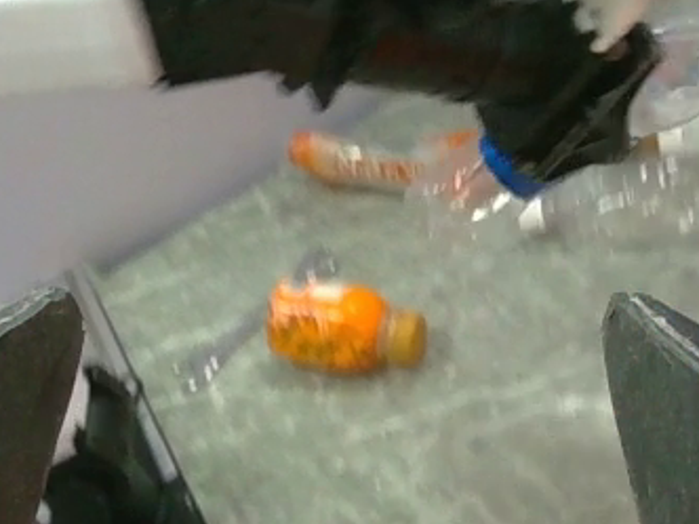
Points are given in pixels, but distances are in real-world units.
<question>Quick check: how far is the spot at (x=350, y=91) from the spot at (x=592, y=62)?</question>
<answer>523 millimetres</answer>
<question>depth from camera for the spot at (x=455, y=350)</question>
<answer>713 millimetres</answer>
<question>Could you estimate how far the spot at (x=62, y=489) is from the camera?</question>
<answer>585 millimetres</answer>
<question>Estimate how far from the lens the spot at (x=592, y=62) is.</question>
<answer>418 millimetres</answer>
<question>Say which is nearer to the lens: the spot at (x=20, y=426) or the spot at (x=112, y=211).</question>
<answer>the spot at (x=20, y=426)</answer>
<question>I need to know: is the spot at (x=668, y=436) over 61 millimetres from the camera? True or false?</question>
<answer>true</answer>
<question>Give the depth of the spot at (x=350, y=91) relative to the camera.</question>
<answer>923 millimetres</answer>
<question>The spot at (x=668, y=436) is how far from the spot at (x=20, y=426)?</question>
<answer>87 millimetres</answer>
